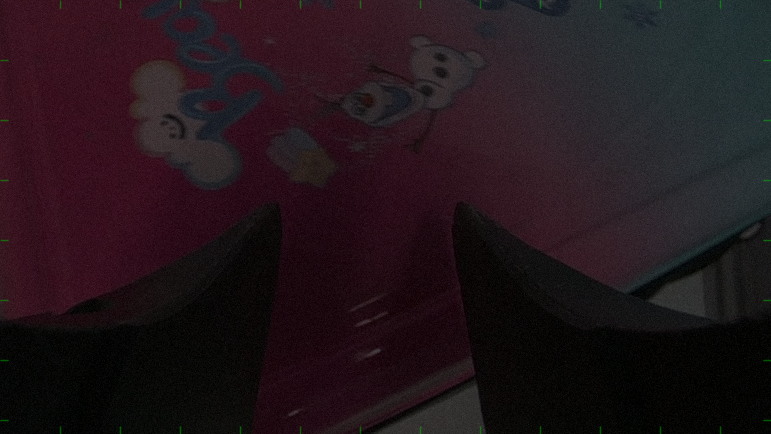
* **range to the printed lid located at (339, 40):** 204 mm
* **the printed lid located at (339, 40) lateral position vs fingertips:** left 9 mm
